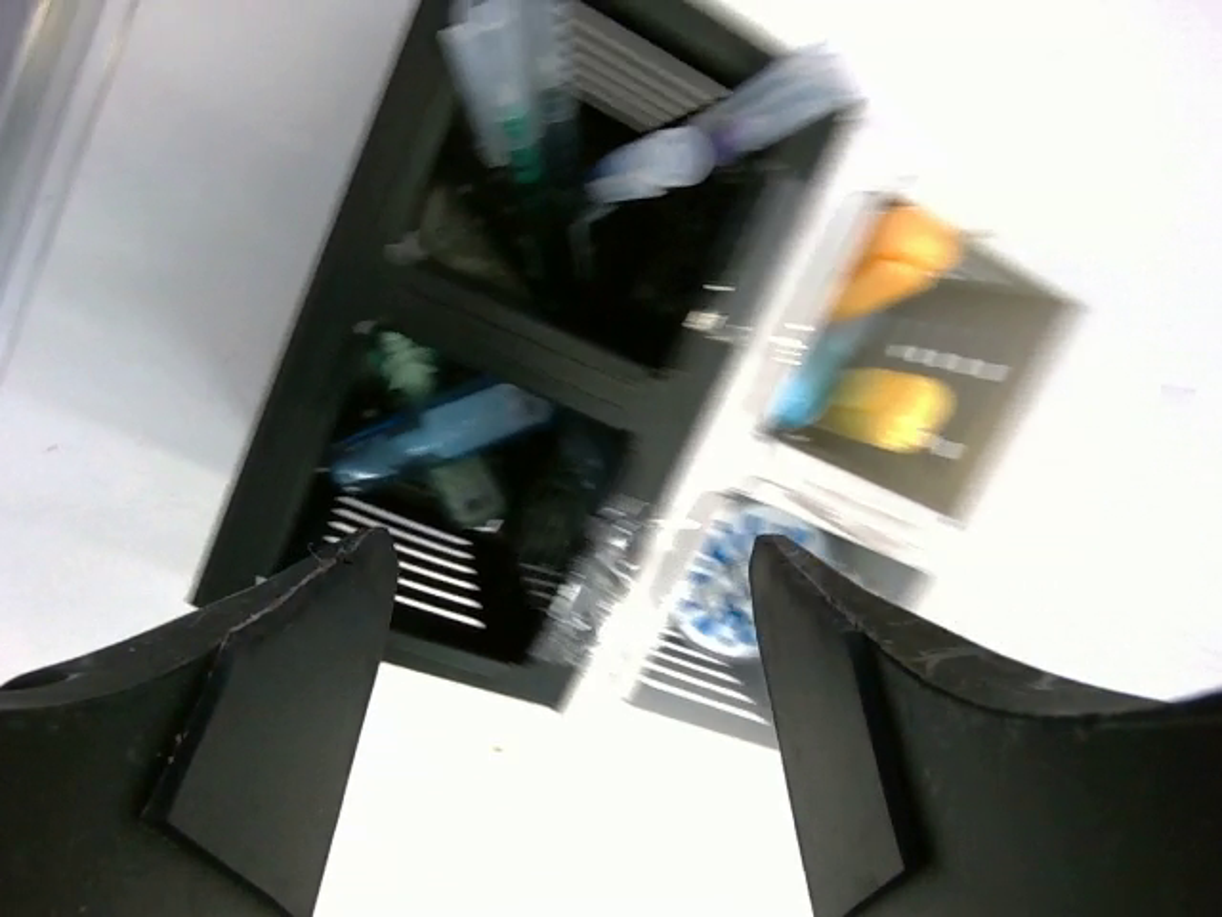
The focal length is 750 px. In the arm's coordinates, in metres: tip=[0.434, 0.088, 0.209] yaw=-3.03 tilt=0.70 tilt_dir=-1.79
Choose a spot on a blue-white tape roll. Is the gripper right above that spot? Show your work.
Blue-white tape roll: at (720, 570)
Spot straight below the gripper: (491, 437)
Gap right in the picture ≈ 0.074 m
Gap up in the picture ≈ -0.045 m
Picture right, in the arm's axes = (cos(yaw), sin(yaw)) = (cos(-3.03), sin(-3.03)) = (-0.994, -0.111)
Picture up, in the arm's axes = (-sin(yaw), cos(yaw)) = (0.111, -0.994)
Move = gap right × picture right + gap up × picture up = 0.074 × (-0.994, -0.111) + (-0.045) × (0.111, -0.994) = (-0.079, 0.037) m
Target = tip + move = (0.434, 0.088) + (-0.079, 0.037) = (0.355, 0.125) m
Length of the move = √((-0.079)² + 0.037²) = 0.087 m
Lined up (within 0.02 m)? 0.087 ≥ 0.02, so no
